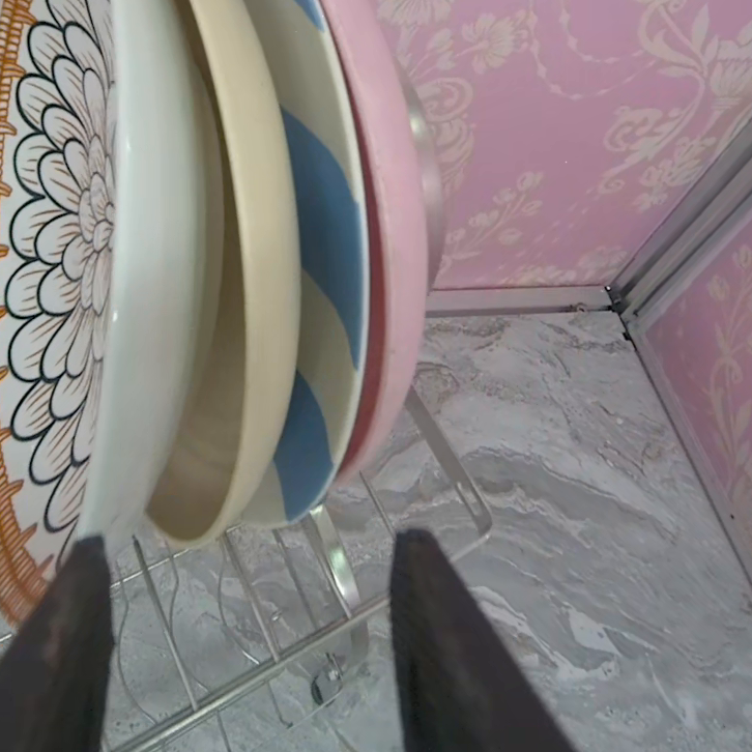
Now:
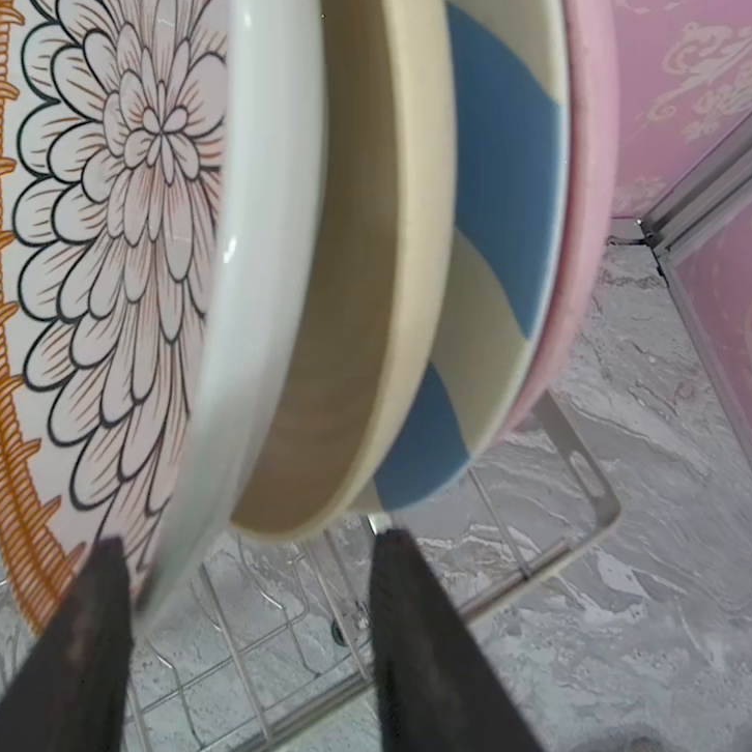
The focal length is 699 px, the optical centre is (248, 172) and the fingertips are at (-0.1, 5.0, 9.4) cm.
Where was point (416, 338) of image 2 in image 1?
[260, 368]
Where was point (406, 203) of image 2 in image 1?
[246, 276]
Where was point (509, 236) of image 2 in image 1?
[345, 296]
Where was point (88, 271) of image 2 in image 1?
[66, 338]
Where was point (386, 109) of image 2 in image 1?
[233, 208]
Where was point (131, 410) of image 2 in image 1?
[92, 450]
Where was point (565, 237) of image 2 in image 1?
[365, 298]
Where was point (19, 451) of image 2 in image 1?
[5, 490]
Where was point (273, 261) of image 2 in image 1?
[154, 320]
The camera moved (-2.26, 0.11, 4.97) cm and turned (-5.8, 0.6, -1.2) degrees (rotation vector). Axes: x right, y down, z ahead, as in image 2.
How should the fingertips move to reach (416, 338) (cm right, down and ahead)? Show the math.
Same point in image 1: (260, 368)
Lens distortion: small
With the camera's turn undone = (260, 368) rotated by (5.8, -0.6, 1.2) degrees = (249, 294)
Parallax in x = 249 - 416 = -167 px
Pixels from centre = 249 - 248 = 1 px
Depth = (focal length · move right - pixels from centre · move ahead) / parallax = (699 · (-2.26) - 1 · 4.97) / (-167) = (-1579.74 - 4.97) / (-167) = -1584.71 / (-167) = 9.5 cm
Right of the camera = (x - centre x) · depth / focal length = (416 - 248) · 9.5 / 699 = 2.3 cm
Down from the camera = (y - centre y) · depth / focal length = (338 - 172) · 9.5 / 699 = 2.3 cm
Offset = (right, down, depth) - fingertips = (2.3, 2.3, 9.5) - (-0.1, 5.0, 9.4) = (2.4, -2.7, 0.1) cm
Between the fingers? no
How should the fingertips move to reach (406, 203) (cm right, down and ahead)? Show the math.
Same point in image 1: (246, 276)
Lens distortion: small
With the camera's turn undone = (246, 276) rotated by (5.8, -0.6, 1.2) degrees = (237, 204)
Parallax in x = 237 - 406 = -169 px
Pixels from centre = 237 - 248 = -11 px
Depth = (focal length · move right - pixels from centre · move ahead) / parallax = (699 · (-2.26) - (-11) · 4.97) / (-169) = (-1579.74 - (-54.67)) / (-169) = -1525.07 / (-169) = 9.0 cm
Right of the camera = (x - centre x) · depth / focal length = (406 - 248) · 9.0 / 699 = 2.0 cm
Down from the camera = (y - centre y) · depth / focal length = (203 - 172) · 9.0 / 699 = 0.4 cm
Offset = (right, down, depth) - fingertips = (2.0, 0.4, 9.0) - (-0.1, 5.0, 9.4) = (2.1, -4.6, -0.4) cm
Between the fingers? no
